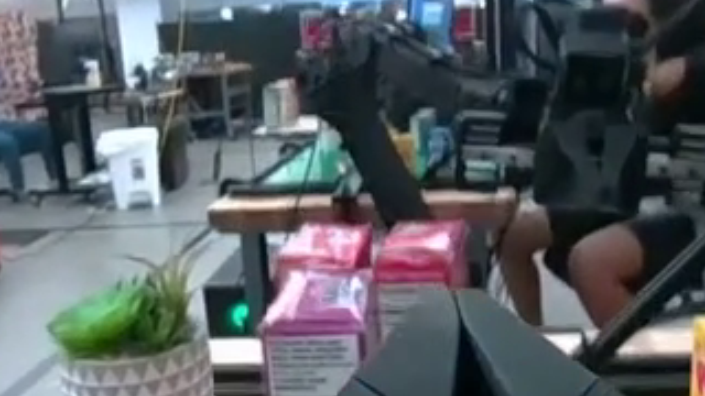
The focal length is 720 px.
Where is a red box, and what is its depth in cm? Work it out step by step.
Position in the image: (329, 247)
Edge pixels: (275, 260), (370, 239)
Apparent size = √((370 - 275)² + (260 - 239)²) = 97 px
Physical size ≈ 5.5 cm
Depth = focal length × physical size / apparent size = 720 × 5.5 / 97 = 40.8 cm
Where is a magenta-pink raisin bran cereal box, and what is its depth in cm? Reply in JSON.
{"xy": [318, 333], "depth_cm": 28.7}
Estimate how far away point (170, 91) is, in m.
5.586
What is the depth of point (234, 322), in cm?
230.4
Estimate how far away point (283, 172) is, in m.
2.262
